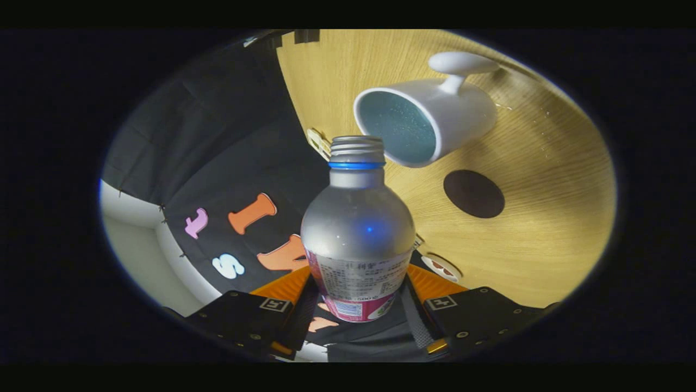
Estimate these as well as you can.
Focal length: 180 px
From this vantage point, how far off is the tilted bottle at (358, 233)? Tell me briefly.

The depth is 7.6 centimeters.

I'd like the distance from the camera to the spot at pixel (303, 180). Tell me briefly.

I'd estimate 66.4 centimeters.

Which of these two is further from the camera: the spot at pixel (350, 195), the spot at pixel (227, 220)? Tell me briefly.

The spot at pixel (227, 220) is further.

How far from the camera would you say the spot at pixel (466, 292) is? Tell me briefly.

It's about 6.9 centimeters away.

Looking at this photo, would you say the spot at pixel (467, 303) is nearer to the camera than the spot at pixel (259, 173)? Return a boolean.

True

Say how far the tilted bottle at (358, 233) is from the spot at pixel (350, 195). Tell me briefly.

About 2.1 centimeters, straight-line.

